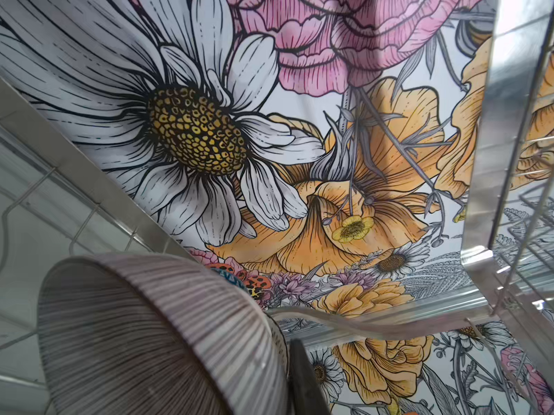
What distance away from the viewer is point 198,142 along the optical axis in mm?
251

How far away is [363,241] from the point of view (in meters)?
0.392

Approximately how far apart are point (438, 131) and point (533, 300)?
0.595ft

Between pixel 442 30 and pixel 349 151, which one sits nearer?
pixel 442 30

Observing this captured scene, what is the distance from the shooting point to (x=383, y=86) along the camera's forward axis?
23.6 cm

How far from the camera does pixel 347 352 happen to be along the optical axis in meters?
0.578

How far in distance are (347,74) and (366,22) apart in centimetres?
3.7

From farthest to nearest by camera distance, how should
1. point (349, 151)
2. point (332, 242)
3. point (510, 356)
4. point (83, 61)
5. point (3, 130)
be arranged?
point (510, 356)
point (332, 242)
point (349, 151)
point (83, 61)
point (3, 130)

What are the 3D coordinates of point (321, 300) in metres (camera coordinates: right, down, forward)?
(0.099, 0.196, 0.513)

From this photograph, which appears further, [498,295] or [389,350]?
[389,350]

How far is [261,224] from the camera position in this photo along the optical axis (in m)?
0.341

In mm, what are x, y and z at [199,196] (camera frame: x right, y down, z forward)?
(-98, -11, 296)

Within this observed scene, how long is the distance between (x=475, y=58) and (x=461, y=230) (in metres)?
0.274

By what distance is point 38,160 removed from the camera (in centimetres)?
17.2

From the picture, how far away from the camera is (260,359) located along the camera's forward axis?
0.066 metres

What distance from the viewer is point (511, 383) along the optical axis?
1.430 ft

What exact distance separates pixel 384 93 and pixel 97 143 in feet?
0.971
